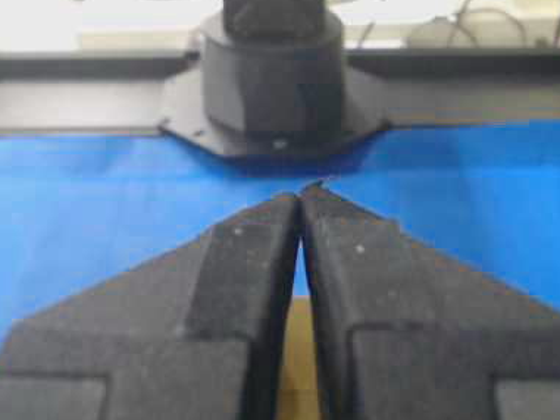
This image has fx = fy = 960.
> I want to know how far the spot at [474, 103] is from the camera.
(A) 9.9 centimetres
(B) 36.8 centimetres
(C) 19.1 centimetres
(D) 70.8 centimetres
D
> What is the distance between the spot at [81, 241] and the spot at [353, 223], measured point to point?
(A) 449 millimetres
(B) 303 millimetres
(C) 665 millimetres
A
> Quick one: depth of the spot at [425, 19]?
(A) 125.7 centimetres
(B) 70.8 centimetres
A
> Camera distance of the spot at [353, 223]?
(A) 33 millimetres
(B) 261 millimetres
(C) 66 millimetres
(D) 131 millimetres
D
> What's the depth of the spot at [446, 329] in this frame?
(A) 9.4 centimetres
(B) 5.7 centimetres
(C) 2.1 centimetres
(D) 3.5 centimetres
A
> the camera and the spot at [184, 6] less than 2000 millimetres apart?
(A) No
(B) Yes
B
